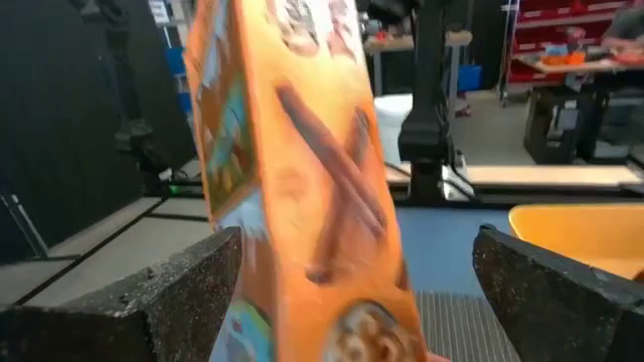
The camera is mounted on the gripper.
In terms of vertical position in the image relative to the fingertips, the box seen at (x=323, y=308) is further down.
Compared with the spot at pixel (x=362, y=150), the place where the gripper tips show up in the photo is lower.
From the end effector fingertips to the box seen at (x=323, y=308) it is 0.04 m.
